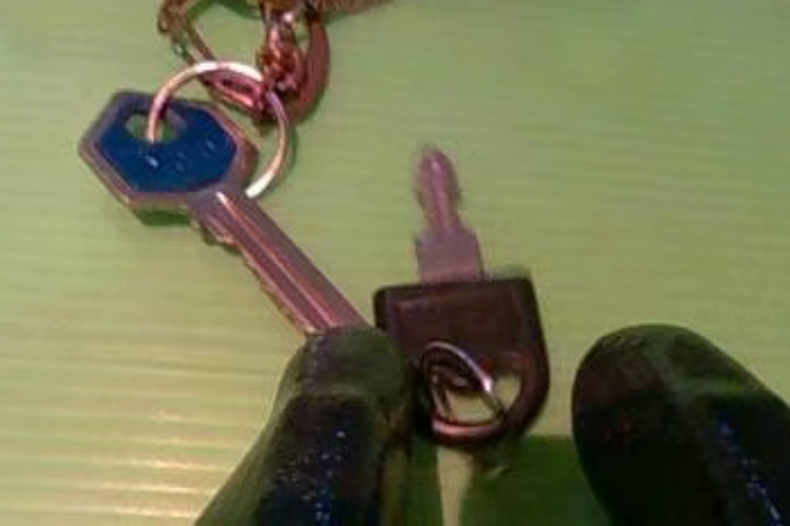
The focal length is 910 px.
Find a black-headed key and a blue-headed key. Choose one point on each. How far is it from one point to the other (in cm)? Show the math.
Black-headed key: at (468, 328), depth ≈ 11.2 cm
Blue-headed key: at (192, 172), depth ≈ 12.1 cm
Difference across the image ≈ 4.2 cm
Depth difference = 12.1 − 11.2 = 0.9 cm
Distance = √(difference across the image² + depth difference²) = √(4.2² + 0.9²) = 4.3 cm
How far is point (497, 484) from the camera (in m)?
0.11
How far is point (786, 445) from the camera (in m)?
0.07
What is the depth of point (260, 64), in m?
0.13
